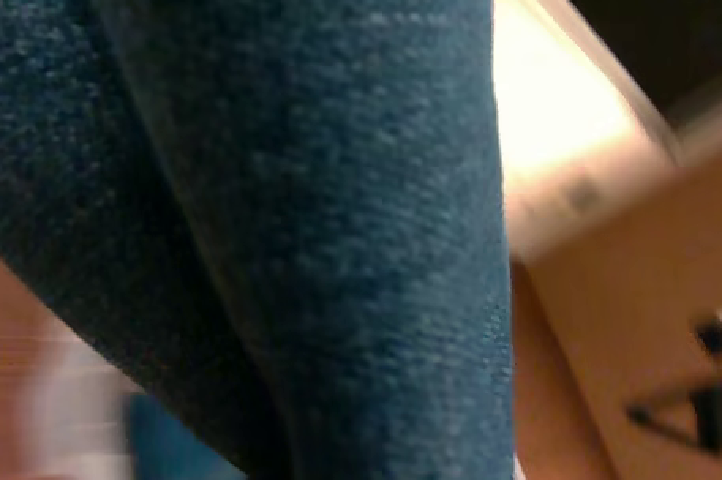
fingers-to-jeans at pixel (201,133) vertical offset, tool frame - Up: 2.3 in
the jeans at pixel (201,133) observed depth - 2.2 in
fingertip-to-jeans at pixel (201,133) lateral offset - Left: 0.7 in
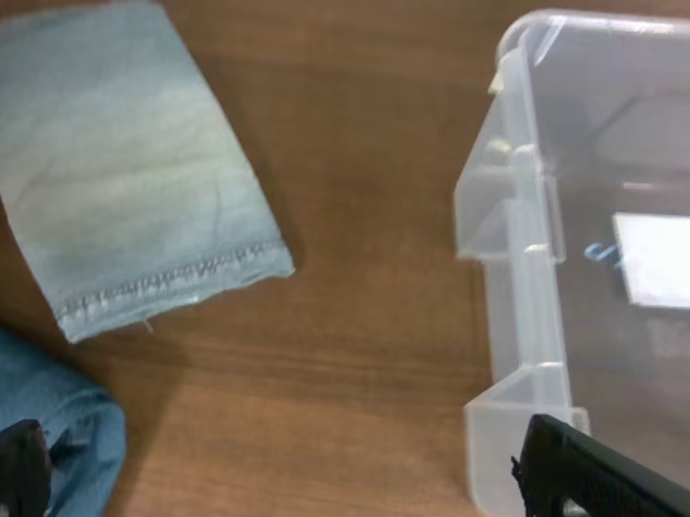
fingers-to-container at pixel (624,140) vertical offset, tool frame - Up: 0.3 in
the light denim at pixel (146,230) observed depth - 12.2 in
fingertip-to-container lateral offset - Right: 9.0 in
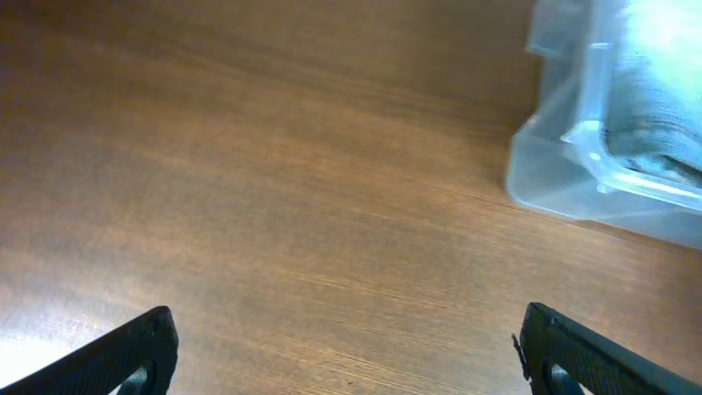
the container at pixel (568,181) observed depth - 10.0 in
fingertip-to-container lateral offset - Right: 6.1 in
